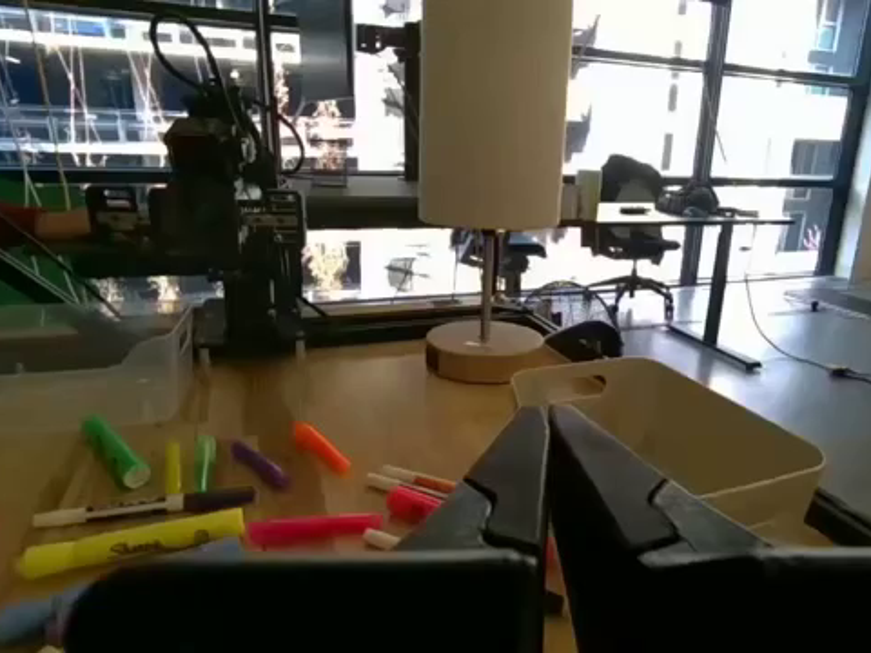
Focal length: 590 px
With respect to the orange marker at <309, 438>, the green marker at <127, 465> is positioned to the left in the frame.
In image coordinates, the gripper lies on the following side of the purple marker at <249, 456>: right.
